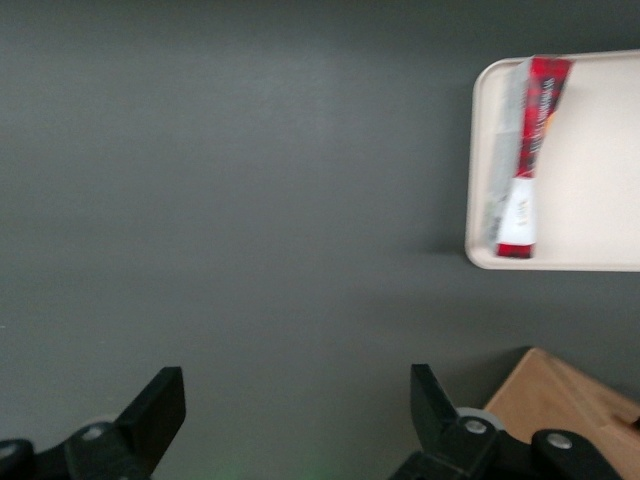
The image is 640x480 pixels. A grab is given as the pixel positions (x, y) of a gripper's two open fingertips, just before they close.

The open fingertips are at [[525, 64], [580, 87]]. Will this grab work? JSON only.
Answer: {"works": false, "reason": "finger_hits_object"}

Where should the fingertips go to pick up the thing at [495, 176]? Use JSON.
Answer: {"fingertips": [[492, 142], [550, 150]]}

